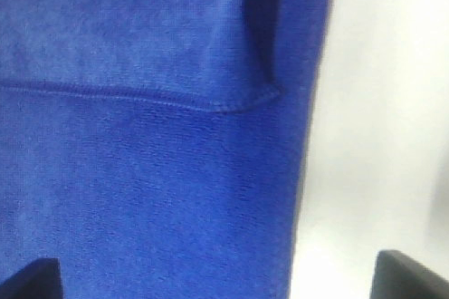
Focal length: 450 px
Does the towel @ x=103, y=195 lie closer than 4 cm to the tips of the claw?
no

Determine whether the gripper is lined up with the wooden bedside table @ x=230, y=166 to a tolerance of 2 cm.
wooden bedside table not found

